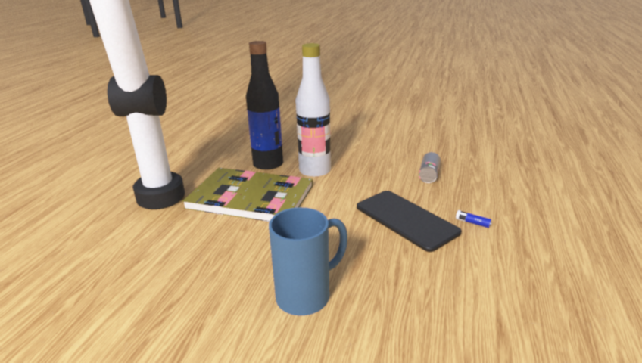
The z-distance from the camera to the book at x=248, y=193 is 75.3cm.
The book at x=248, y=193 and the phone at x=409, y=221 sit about 26.7cm from each other.
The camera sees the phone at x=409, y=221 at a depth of 68.3cm.
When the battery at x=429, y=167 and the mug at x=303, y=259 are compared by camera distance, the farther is the battery.
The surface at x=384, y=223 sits 68.2cm from the camera.
